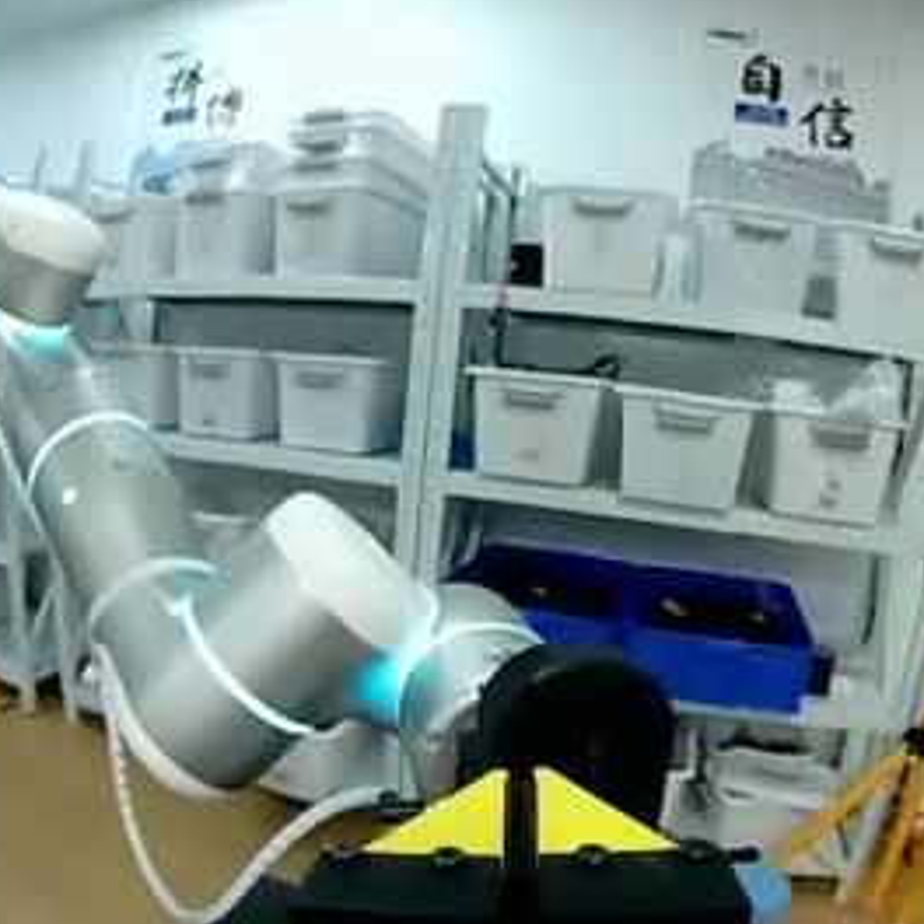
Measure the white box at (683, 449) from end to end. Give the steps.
Real span ≈ 24.2 cm
Opposite edges: (624, 441), (742, 457)
Span in pixels = sqrt((742 - 624)^2 + (457 - 441)^2) = 119 px
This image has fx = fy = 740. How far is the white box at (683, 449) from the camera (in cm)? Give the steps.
Distance from the camera = focal length * real span / span in pixels = 740 * 24.2 / 119 = 150.5 cm
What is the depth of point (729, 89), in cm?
187.2
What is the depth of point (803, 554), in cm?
202.0
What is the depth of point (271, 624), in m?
0.34
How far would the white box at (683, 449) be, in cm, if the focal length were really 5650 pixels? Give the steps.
Distance from the camera = focal length * real span / span in pixels = 5650 * 24.2 / 119 = 1149.0 cm
